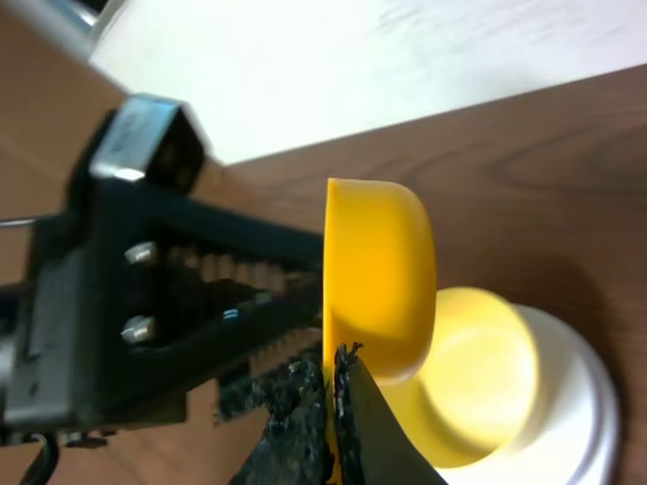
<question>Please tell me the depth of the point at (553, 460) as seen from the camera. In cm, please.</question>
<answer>25.8 cm.</answer>
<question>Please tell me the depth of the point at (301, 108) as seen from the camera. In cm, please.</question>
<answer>68.6 cm.</answer>
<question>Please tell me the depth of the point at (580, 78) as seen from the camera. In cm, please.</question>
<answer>43.6 cm.</answer>
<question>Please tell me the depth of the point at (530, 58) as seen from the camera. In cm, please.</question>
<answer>44.1 cm.</answer>
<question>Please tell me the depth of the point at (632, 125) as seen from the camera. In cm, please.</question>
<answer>37.6 cm.</answer>
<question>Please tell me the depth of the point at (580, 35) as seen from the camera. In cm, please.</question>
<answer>39.9 cm.</answer>
